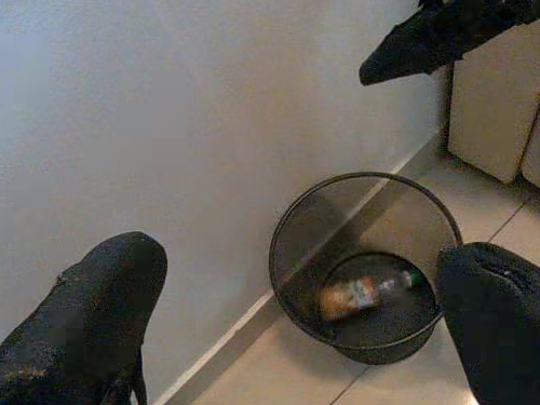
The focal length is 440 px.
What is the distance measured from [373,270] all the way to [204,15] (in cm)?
56.0

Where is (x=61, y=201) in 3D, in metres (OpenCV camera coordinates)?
(-0.197, -0.001, 0.408)

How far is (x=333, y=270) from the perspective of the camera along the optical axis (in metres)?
0.845

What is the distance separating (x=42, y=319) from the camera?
0.064 m

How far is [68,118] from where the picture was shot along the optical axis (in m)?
0.374

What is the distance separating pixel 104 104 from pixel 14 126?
77mm

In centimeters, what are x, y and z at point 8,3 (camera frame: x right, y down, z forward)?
(-17.9, -13.6, 30.1)

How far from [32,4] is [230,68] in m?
0.204

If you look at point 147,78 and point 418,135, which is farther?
point 418,135

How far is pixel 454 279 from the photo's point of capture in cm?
9.4

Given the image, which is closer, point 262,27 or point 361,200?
point 262,27

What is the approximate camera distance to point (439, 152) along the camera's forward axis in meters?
0.951

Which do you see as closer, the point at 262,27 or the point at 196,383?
the point at 262,27

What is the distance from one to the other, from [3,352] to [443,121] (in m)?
0.964

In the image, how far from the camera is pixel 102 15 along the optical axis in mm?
351

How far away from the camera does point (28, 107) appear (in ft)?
1.135

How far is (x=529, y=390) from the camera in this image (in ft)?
0.223

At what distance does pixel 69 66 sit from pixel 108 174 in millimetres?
115

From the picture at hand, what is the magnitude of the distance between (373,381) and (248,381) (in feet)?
0.752

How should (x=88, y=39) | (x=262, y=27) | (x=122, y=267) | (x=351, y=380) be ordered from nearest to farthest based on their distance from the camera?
(x=122, y=267) → (x=88, y=39) → (x=262, y=27) → (x=351, y=380)

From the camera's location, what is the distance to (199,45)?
43.2 centimetres

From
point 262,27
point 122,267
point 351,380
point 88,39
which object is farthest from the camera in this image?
point 351,380

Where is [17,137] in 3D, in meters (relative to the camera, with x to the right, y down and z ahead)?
(-0.204, -0.052, 0.351)
